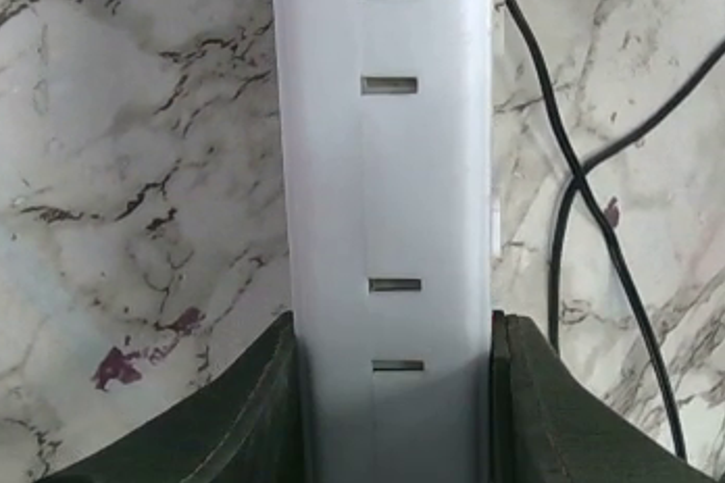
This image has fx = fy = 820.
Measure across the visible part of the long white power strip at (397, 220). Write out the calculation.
Actual span ~ 2.8 cm
Edge pixels: (290, 220), (488, 220)
Span in pixels = 488 - 290 = 198 px
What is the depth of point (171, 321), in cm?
17.3
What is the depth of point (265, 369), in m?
0.113
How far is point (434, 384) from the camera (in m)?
0.122
